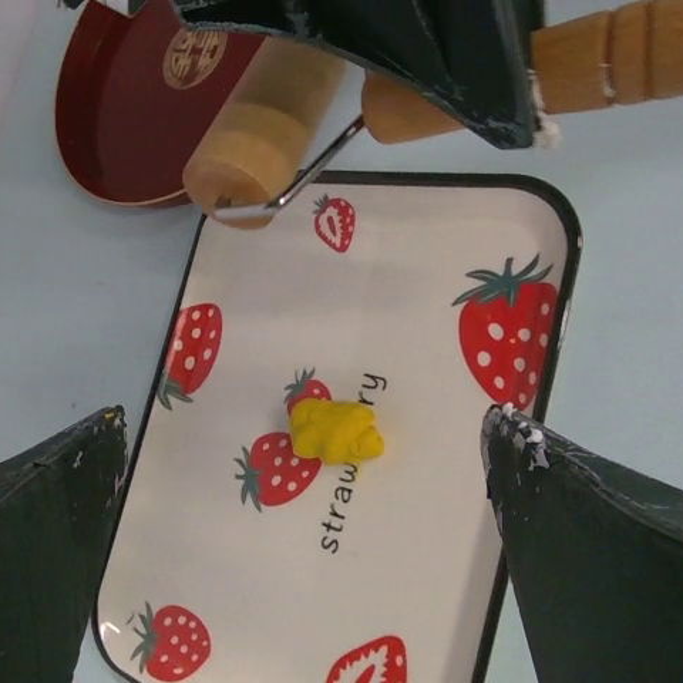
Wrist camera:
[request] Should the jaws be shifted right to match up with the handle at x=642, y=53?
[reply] Yes.
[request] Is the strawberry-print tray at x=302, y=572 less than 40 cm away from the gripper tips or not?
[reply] Yes.
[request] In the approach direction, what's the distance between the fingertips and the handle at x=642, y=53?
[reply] Around 10.4 cm.
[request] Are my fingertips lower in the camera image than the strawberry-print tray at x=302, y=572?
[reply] No.
